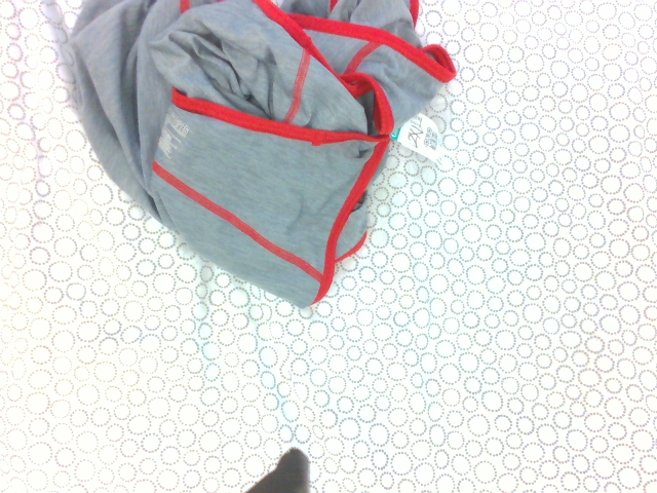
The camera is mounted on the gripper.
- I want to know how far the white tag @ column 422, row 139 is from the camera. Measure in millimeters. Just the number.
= 521
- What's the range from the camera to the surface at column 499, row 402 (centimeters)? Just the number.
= 52.3
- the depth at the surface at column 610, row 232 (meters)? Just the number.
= 0.537
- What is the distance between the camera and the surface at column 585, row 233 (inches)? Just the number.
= 21.1
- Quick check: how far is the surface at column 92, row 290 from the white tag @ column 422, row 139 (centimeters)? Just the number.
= 29.8
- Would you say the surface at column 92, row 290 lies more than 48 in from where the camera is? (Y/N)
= N
